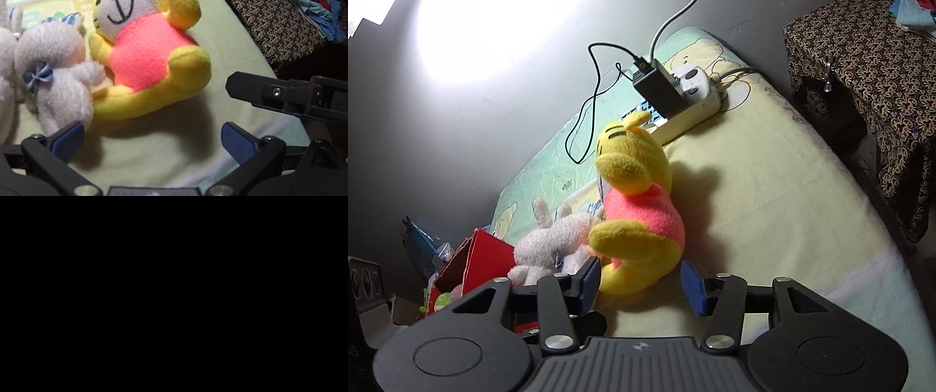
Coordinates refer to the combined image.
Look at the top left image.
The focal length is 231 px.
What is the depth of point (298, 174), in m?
0.06
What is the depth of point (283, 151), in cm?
8.3
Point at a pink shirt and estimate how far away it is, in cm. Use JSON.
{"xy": [145, 44], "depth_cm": 21.0}
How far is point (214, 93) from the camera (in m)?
0.28
